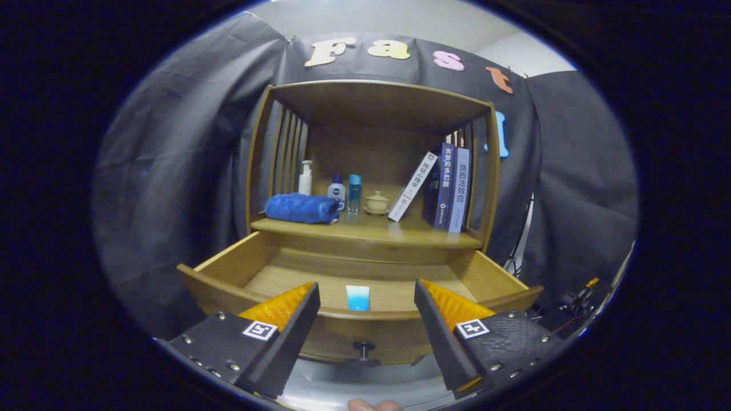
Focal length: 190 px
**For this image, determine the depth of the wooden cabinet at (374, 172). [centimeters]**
Approx. 70.9 centimeters

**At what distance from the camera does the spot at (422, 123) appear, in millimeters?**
Approx. 556 millimeters

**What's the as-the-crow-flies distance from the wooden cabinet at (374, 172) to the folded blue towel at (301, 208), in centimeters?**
Approx. 38.0 centimeters

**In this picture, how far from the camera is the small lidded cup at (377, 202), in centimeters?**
Approx. 63.3 centimeters

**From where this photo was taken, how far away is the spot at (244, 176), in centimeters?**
Approx. 72.3 centimeters

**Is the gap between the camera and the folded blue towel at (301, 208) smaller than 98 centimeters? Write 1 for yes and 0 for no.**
1

